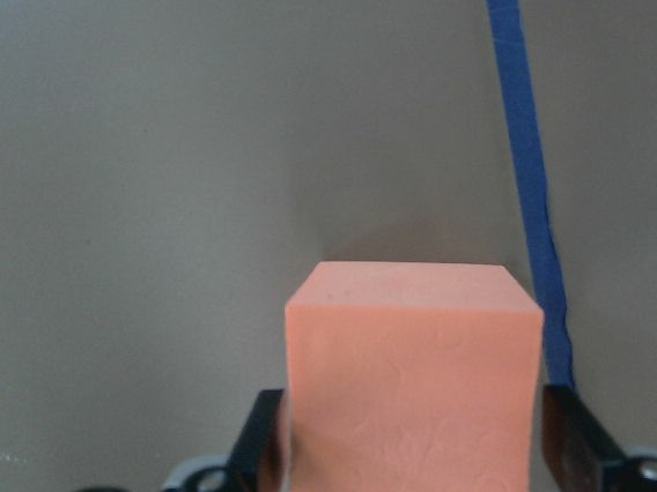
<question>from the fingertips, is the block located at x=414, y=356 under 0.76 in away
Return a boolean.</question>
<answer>False</answer>
